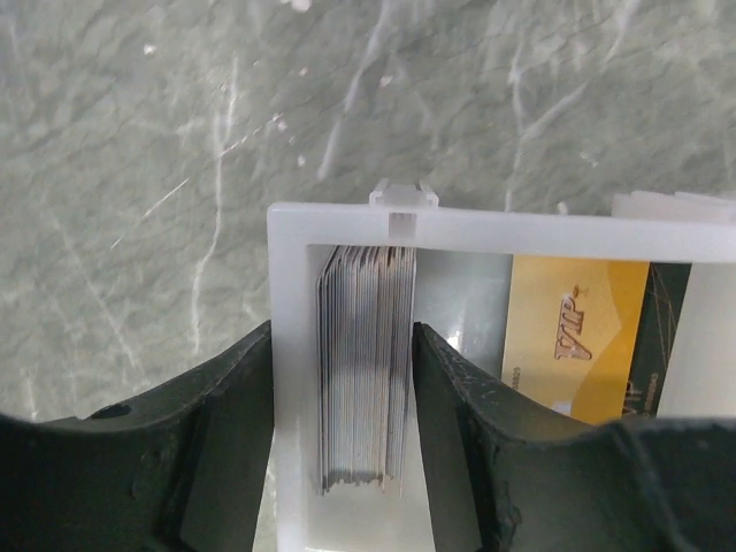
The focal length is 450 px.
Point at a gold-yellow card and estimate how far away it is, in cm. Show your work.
Pixel: (573, 307)
Edge pixels: (506, 331), (634, 344)
Span in the image = sqrt((634 - 506)^2 + (344 - 331)^2) = 129 px
Actual span: about 5.4 cm
Distance = focal length * actual span / span in the image = 450 * 5.4 / 129 = 18.8 cm
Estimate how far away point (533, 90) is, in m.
0.174
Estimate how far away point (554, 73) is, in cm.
17.2
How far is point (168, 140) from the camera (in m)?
0.190
